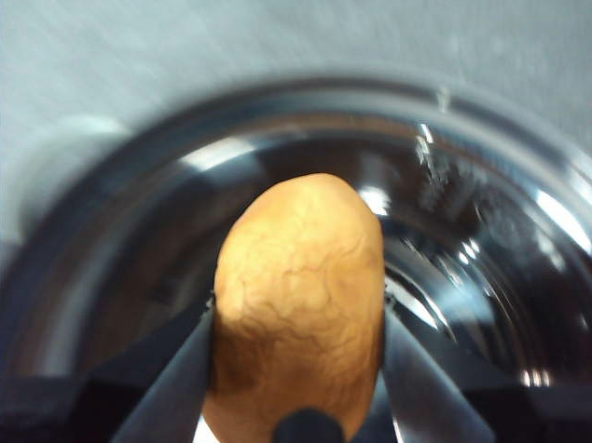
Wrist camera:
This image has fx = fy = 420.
The real-world distance between the spot at pixel 443,390 and the spot at pixel 51,99 is approximately 37.5 cm.
From the look of it, the spot at pixel 51,99 is 35.0 cm from the camera.
For the spot at pixel 466,158 versus the spot at pixel 254,351, the deeper object is the spot at pixel 466,158.
The real-world distance between the spot at pixel 139,42 and the spot at pixel 472,87 is approximately 27.0 cm.
From the viewpoint of this photo, the spot at pixel 137,74 is 34.6 cm away.
The vector from the spot at pixel 254,351 to the spot at pixel 137,74 has a length of 31.2 cm.
The difference in camera distance, the spot at pixel 472,87 minus the spot at pixel 443,390, is 21.2 cm.
